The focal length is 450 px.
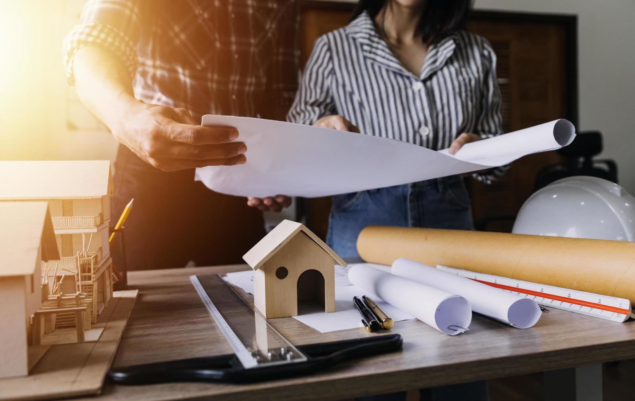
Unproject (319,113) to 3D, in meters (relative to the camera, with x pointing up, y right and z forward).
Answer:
(0.22, 0.00, 1.16)

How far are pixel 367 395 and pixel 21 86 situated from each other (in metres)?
2.87

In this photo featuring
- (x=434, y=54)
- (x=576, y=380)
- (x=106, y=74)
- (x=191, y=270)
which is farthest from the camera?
(x=434, y=54)

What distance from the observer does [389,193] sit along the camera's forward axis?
3.77 ft

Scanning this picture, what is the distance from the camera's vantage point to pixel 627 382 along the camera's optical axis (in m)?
2.13

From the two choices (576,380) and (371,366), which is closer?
(371,366)

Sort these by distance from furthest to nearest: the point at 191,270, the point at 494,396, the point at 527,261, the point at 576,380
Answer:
the point at 494,396
the point at 191,270
the point at 527,261
the point at 576,380

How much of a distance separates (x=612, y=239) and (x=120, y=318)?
0.73 meters

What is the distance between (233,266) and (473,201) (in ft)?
8.99

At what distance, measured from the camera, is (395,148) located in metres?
0.64

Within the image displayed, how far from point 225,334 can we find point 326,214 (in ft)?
8.52

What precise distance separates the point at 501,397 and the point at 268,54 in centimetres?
181

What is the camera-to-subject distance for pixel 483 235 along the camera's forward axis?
0.79 m

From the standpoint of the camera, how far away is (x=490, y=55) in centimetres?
124

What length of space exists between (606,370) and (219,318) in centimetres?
248

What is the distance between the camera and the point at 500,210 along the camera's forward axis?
346 cm

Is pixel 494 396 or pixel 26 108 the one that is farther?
pixel 26 108

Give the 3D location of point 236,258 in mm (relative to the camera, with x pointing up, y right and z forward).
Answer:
(-176, -243, 1368)

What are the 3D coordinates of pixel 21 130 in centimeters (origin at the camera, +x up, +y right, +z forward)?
(40, -167, 256)

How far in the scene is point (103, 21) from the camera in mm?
889

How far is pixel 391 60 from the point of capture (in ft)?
3.79

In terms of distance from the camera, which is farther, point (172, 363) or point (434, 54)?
point (434, 54)

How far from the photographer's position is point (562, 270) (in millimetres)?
621
